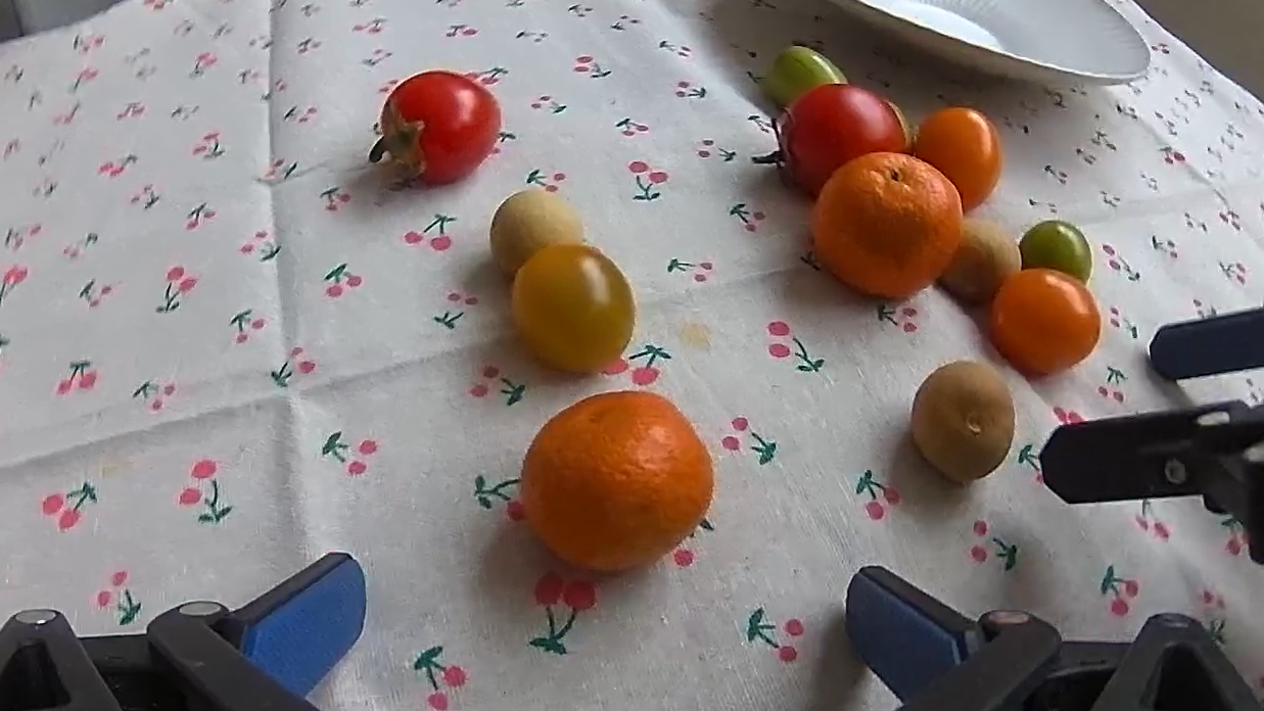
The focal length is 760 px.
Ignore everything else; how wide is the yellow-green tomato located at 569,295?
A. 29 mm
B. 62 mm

A. 29 mm

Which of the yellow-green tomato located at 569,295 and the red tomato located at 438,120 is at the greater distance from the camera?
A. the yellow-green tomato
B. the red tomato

B. the red tomato

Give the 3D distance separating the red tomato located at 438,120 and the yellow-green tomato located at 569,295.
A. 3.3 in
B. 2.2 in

A. 3.3 in

